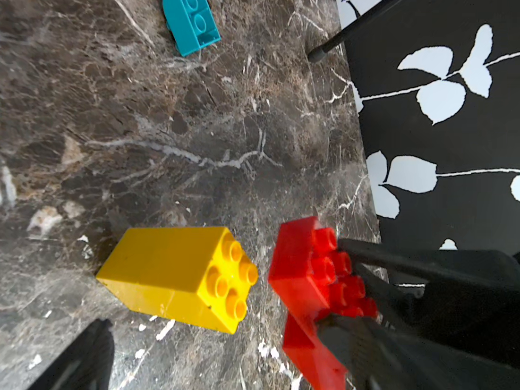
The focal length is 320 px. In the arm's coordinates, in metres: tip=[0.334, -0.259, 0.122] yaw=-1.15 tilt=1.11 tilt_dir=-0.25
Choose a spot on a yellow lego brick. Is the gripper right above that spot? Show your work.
Yellow lego brick: pixel (183, 274)
Going straight down, the gripper lands at: (60, 303)
Offset right in the image ≈ 0.019 m
Offset up in the image ≈ 0.013 m
Image right, in the arm's axes = (cos(yaw), sin(yaw)) = (cos(-1.15), sin(-1.15)) = (0.408, -0.913)
Image up, in the arm's axes = (-sin(yaw), cos(yaw)) = (0.913, 0.408)
Move = offset right × image right + offset up × image up = 0.019 × (0.408, -0.913) + 0.013 × (0.913, 0.408) = (0.020, -0.012) m
New position = tip + move = (0.334, -0.259) + (0.020, -0.012) = (0.354, -0.271) m
Distance to move = √(0.020² + (-0.012)²) = 0.023 m
Lined up (within 0.02 m)? 0.023 ≥ 0.02, so no
